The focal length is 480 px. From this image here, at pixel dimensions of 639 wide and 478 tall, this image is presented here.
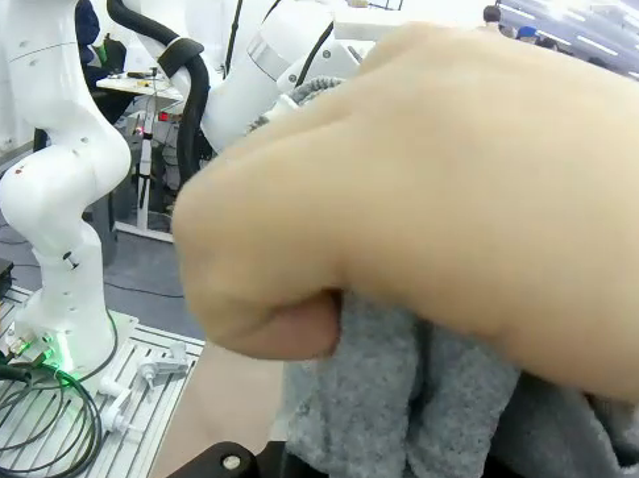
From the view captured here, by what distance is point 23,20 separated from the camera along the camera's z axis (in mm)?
520

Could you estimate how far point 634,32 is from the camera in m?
4.28

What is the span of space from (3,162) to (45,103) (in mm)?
3151

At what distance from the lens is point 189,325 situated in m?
2.07

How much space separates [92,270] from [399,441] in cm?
71.6

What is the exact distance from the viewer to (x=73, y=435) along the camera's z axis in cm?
62.4

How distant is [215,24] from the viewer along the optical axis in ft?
7.62

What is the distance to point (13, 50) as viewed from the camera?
53.9 cm

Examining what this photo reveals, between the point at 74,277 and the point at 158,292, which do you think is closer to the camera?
the point at 74,277

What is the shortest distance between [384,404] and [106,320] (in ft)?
2.66

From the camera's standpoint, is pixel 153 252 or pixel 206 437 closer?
pixel 206 437

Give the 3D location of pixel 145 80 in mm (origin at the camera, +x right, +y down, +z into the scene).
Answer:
(-856, -772, 2152)

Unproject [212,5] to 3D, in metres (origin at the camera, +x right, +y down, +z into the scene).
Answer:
(-0.574, -1.224, 2.273)

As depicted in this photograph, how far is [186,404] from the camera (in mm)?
581

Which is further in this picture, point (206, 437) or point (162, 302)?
point (162, 302)

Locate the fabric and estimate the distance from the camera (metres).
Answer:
(418, 427), 0.080 metres

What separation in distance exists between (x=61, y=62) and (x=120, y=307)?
168.6 centimetres

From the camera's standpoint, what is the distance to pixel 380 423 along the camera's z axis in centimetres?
7.8
